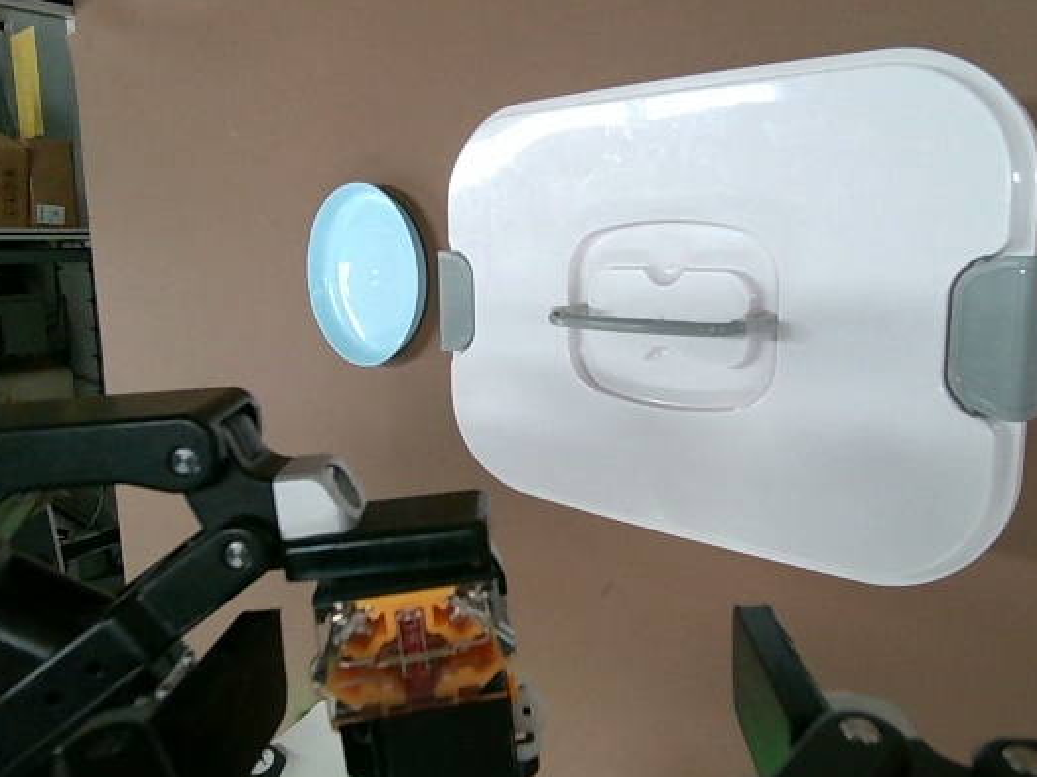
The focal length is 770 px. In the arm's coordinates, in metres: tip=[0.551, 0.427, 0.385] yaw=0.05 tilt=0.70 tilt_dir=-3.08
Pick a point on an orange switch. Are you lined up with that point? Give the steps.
Orange switch: pixel (411, 655)
Spot straight below the gripper: (508, 622)
Offset right in the image ≈ 0.001 m
Offset up in the image ≈ 0.005 m, after correcting for the viewing angle (in raw pixels, the point is below the landing spot)
Image right, in the arm's axes = (cos(yaw), sin(yaw)) = (cos(0.05), sin(0.05)) = (0.999, 0.050)
Image up, in the arm's axes = (-sin(yaw), cos(yaw)) = (-0.050, 0.999)
Move = offset right × image right + offset up × image up = 0.001 × (0.999, 0.050) + 0.005 × (-0.050, 0.999) = (0.001, 0.005) m
Goal = tip + move = (0.551, 0.427) + (0.001, 0.005) = (0.552, 0.432) m
Distance to move = √(0.001² + 0.005²) = 0.005 m
Lined up (within 0.02 m)? 0.005 < 0.02, so yes
